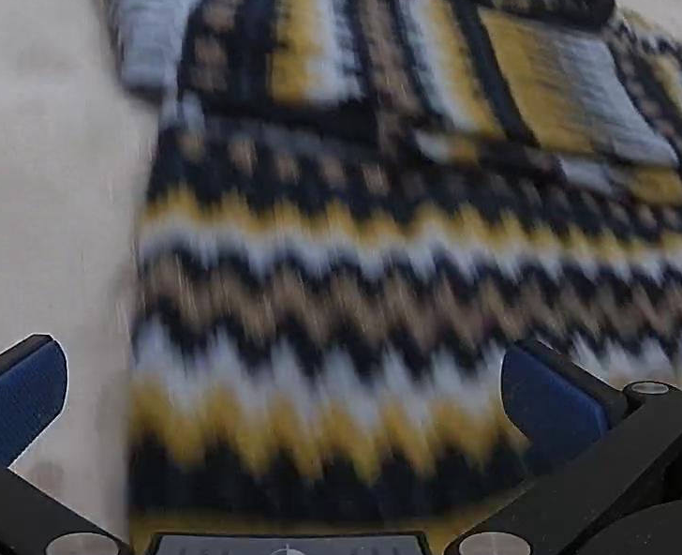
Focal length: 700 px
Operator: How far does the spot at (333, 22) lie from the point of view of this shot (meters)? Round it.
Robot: 0.30
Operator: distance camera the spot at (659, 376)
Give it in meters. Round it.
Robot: 0.23
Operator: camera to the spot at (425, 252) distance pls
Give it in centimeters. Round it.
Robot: 22
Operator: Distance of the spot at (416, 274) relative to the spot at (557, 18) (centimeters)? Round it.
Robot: 26
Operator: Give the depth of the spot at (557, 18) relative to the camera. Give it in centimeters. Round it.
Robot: 40
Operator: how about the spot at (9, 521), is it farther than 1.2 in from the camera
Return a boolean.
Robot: True
